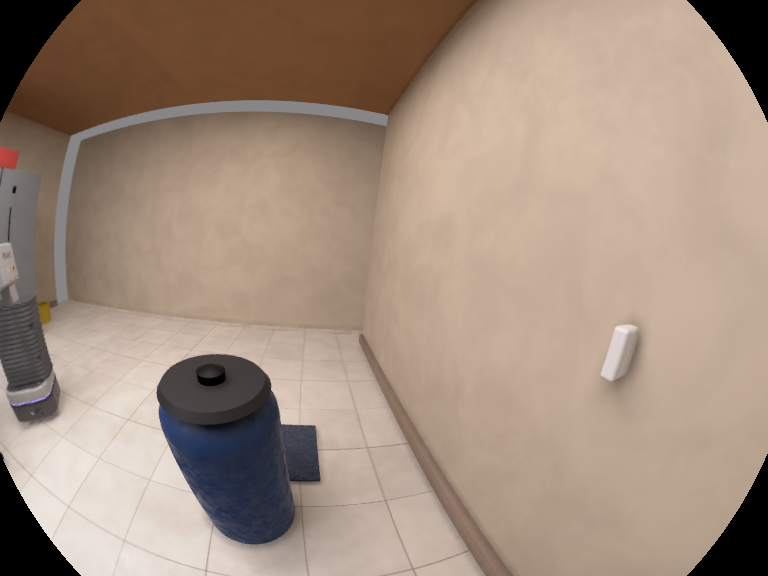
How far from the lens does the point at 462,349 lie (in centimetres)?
108.9

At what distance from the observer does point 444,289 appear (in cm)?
129.5

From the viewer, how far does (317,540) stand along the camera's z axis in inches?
26.09

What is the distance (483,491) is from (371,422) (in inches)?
39.42

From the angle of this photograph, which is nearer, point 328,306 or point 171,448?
point 171,448

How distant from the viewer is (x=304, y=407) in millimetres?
1663

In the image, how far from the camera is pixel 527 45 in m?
0.57

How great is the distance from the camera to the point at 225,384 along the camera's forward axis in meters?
0.62

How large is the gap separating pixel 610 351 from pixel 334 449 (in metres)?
1.48

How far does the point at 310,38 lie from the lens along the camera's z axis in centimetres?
129.9

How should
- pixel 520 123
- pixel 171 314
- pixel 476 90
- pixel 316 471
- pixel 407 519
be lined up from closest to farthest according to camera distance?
1. pixel 520 123
2. pixel 407 519
3. pixel 476 90
4. pixel 316 471
5. pixel 171 314

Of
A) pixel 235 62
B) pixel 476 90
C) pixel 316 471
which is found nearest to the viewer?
pixel 476 90

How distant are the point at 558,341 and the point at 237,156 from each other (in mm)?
3754

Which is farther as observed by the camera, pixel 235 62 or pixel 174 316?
pixel 174 316

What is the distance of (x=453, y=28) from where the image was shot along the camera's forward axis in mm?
1090

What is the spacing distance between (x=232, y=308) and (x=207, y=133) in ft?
8.35

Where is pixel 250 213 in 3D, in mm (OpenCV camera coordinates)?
(-1746, -974, 2881)

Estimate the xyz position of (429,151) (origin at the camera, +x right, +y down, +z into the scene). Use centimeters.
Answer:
(31.2, -93.7, 153.8)

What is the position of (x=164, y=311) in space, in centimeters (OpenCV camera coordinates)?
(-324.3, 34.7, 271.8)

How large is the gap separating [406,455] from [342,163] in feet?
10.84

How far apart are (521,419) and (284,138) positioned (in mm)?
3706

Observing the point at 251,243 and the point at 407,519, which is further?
the point at 251,243

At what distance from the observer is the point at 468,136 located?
1083 mm
